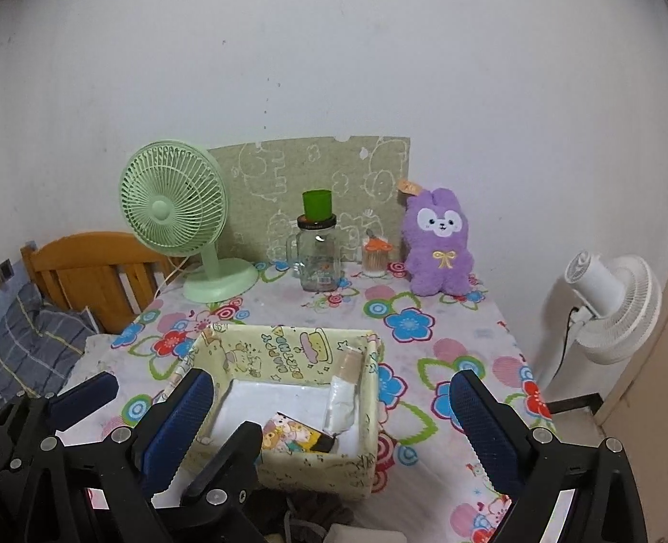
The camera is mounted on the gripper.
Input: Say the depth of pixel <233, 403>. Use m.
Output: 0.323 m
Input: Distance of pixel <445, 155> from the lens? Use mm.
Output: 559 mm
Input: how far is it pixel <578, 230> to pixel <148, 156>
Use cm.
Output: 96.8 cm
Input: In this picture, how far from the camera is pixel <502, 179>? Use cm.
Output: 56.2 cm
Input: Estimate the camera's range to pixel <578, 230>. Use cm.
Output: 57.9 cm
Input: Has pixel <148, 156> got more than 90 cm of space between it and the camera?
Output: no
